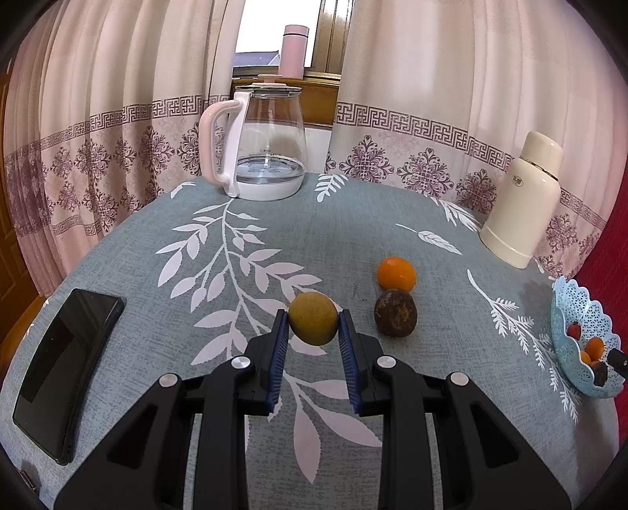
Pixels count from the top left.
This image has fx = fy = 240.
The z-distance from the camera to the yellow-green fruit located at (313, 323) is 11.3 cm.
The physical width of the yellow-green fruit located at (313, 323) comes out to 2.4 cm.
The distance from the yellow-green fruit located at (313, 323) to the dark brown fruit located at (393, 313) is 10.1 cm.
